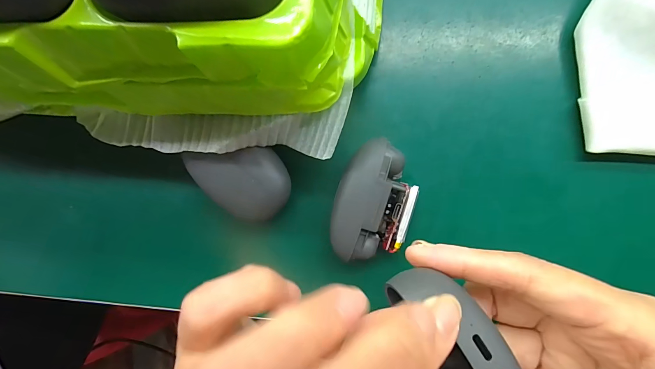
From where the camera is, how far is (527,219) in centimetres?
16.8

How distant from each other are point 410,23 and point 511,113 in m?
0.075

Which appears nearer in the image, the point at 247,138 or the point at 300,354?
the point at 300,354

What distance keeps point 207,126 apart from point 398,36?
116 millimetres

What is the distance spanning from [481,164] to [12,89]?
0.760ft

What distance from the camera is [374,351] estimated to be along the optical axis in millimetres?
74

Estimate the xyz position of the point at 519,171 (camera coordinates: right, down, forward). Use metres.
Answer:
(0.103, -0.007, 0.168)

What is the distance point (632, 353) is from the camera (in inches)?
4.15

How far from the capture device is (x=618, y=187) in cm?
16.3

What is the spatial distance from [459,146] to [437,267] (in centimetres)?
7.6

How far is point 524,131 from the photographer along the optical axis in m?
0.168

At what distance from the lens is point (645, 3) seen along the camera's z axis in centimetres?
14.6

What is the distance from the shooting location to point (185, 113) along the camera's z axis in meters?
0.164

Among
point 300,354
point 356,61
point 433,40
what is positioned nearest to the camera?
point 300,354

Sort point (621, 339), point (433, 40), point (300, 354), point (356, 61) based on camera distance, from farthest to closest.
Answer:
1. point (433, 40)
2. point (356, 61)
3. point (621, 339)
4. point (300, 354)

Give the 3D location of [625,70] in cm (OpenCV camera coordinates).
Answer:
(14.6, -5.6, 15.3)

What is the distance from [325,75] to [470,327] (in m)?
0.121

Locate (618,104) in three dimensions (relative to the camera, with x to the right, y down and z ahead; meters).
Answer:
(0.145, -0.040, 0.156)

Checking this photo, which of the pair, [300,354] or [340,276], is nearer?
[300,354]

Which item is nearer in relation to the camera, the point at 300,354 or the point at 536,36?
the point at 300,354

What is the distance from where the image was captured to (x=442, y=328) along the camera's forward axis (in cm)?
10.6

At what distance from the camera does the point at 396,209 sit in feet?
0.519

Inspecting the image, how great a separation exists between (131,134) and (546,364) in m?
0.225
